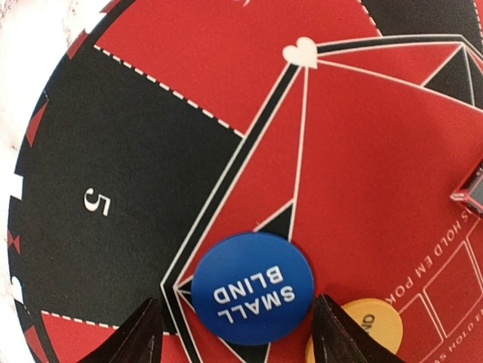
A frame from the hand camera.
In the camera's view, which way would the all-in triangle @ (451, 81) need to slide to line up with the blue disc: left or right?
Left.
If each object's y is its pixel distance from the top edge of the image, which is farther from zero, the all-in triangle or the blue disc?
The blue disc.
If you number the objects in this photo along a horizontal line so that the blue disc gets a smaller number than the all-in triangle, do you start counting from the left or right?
Left.
